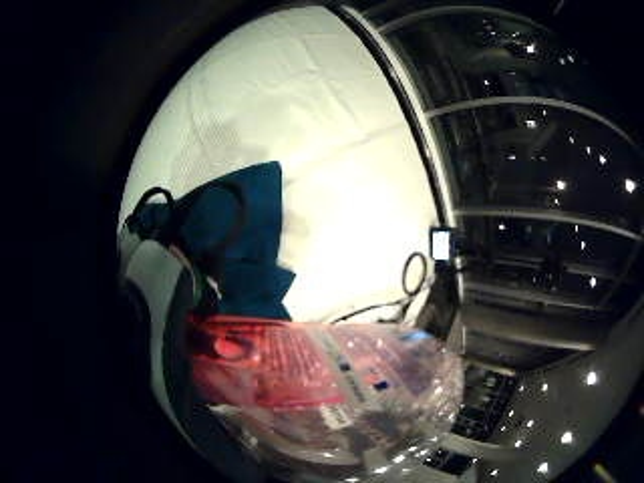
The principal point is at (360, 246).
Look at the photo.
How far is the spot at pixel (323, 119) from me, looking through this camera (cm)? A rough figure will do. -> 25 cm
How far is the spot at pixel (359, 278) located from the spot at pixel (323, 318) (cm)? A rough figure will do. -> 13 cm
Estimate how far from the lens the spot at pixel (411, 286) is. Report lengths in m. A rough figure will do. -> 0.55 m
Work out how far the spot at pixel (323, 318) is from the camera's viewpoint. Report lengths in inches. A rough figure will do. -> 13 in
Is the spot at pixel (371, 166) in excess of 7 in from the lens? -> Yep
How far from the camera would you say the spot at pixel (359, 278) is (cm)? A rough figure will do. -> 38 cm
